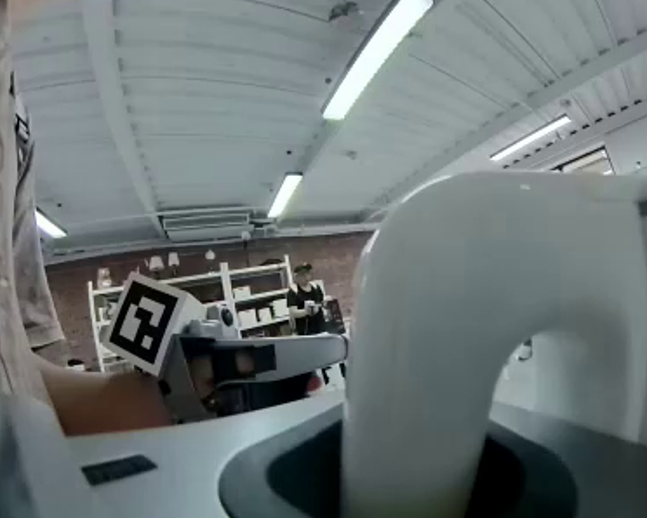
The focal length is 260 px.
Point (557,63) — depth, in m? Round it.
Roughly 1.55 m.
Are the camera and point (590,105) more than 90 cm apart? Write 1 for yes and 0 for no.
1
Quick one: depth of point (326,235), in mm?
Roughly 5247 mm.
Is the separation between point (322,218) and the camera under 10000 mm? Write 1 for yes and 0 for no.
1
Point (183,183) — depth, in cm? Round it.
Roughly 332 cm.
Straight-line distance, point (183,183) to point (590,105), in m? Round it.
Roughly 5.57 m.
